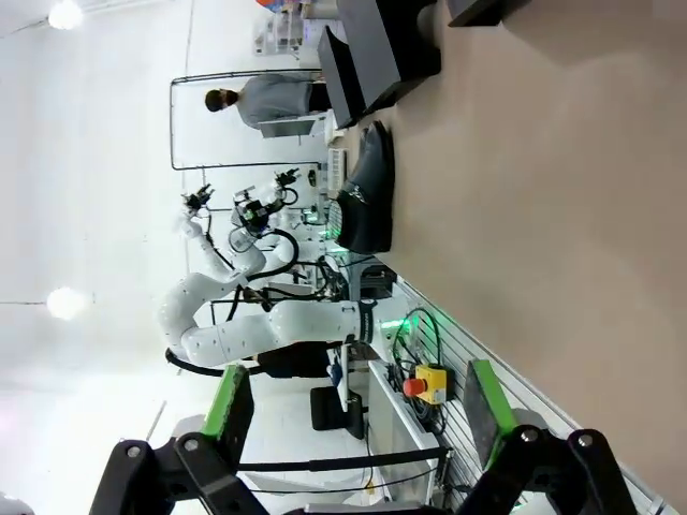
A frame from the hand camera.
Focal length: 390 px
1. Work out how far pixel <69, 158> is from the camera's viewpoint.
About 432.3 cm.
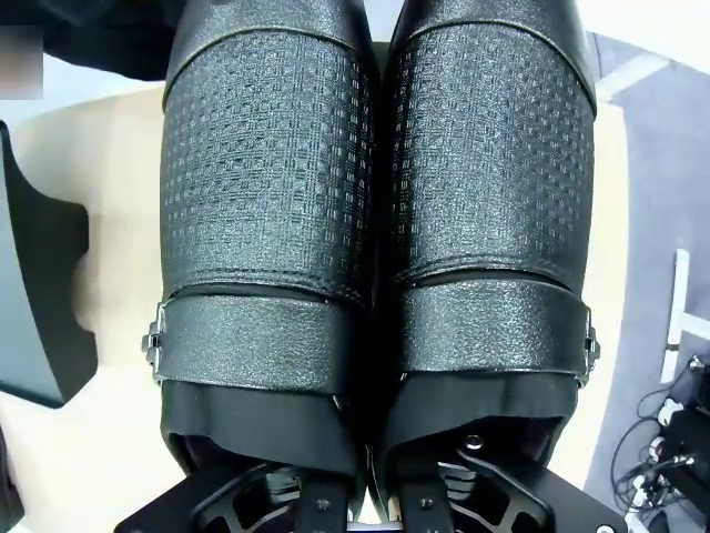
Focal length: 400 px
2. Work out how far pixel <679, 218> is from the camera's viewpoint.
About 115.0 cm.
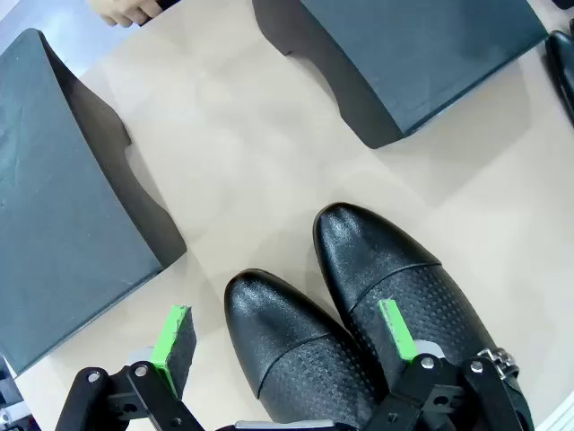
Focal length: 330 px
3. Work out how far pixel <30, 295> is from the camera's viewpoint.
About 20.1 cm.
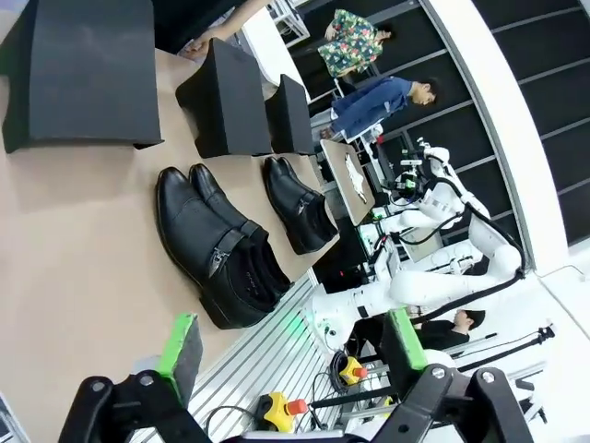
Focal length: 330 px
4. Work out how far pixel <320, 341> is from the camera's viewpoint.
About 109.0 cm.
